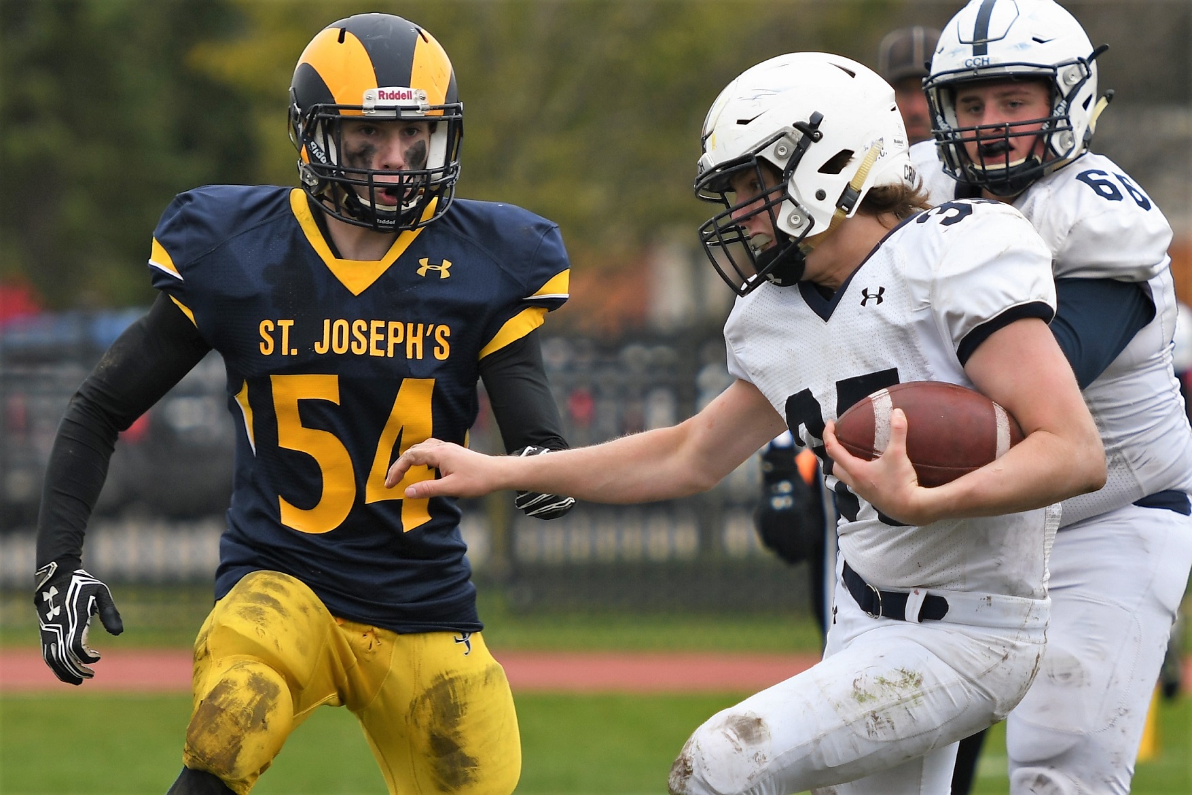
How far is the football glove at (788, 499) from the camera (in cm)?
1650.0
